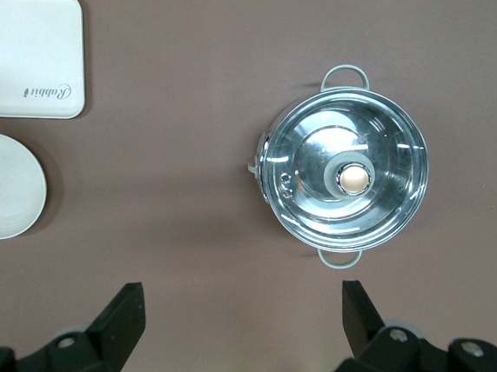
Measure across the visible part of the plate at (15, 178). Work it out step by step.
Actual span ≈ 17.9 cm
Opposite edges: (15, 140), (15, 235)
Span in the image = 235 - 140 = 95 px
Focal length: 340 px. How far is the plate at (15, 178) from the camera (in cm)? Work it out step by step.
Depth = focal length · actual span / span in the image = 340 · 17.9 / 95 = 64.1 cm
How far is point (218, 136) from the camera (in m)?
0.62
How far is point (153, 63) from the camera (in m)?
0.60
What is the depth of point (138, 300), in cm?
14.4
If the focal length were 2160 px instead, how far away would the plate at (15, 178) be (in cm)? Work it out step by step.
Depth = focal length · actual span / span in the image = 2160 · 17.9 / 95 = 407.0 cm
